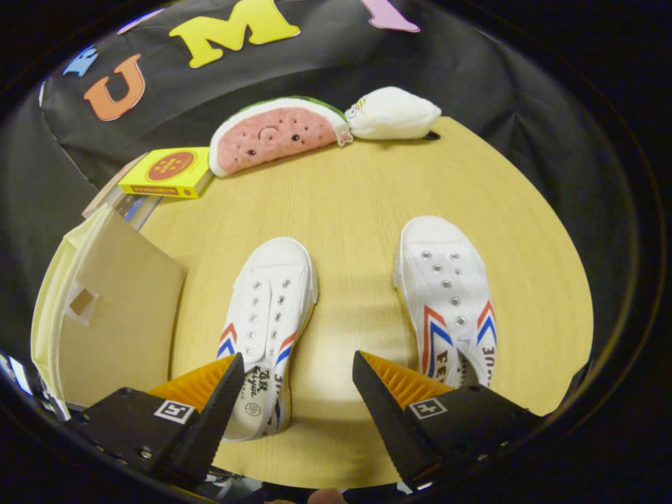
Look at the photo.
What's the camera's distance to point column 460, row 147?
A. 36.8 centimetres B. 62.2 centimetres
A
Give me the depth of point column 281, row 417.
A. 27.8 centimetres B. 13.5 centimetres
B
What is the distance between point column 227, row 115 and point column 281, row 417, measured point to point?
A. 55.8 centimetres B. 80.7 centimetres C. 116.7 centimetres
B
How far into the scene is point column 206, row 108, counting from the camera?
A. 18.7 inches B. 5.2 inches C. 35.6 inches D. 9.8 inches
A
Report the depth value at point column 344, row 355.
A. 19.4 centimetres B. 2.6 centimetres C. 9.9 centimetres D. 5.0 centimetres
A
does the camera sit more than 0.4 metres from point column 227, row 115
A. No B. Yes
B
